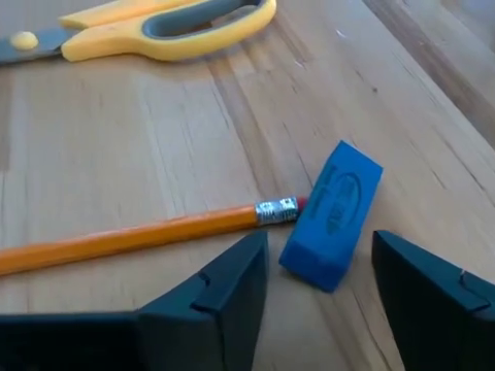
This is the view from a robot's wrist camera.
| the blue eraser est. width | 2.0cm. |
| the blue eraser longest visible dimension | 4.9cm. |
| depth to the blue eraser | 11.0cm. |
